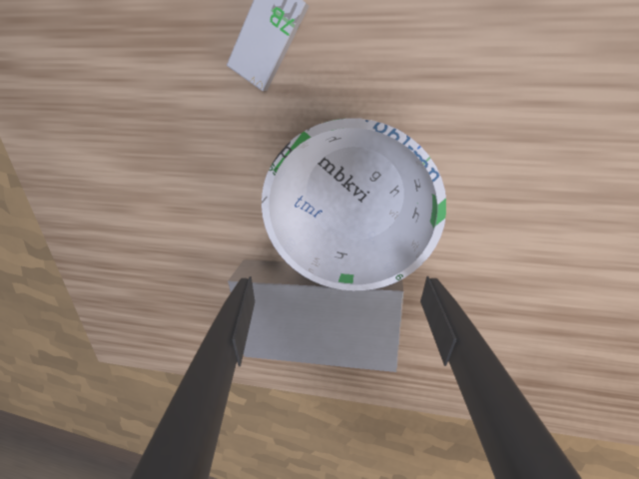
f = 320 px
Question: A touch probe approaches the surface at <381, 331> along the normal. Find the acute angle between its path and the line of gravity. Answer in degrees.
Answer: 0

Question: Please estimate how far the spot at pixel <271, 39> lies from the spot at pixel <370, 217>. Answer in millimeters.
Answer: 124

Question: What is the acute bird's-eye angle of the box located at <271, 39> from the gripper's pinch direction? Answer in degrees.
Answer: 57

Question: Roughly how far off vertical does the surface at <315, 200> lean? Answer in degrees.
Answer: 90

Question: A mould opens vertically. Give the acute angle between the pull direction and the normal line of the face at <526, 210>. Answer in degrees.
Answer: 0

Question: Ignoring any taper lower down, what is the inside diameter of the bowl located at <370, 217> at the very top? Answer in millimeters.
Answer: 99

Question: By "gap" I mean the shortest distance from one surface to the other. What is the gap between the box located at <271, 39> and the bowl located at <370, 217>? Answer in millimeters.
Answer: 40

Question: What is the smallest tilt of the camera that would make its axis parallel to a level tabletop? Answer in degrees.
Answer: 61

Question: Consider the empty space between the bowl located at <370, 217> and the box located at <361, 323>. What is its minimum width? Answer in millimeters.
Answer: 5

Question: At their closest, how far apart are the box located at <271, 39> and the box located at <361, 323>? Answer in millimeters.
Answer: 126

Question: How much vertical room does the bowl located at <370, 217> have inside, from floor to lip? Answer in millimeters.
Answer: 34

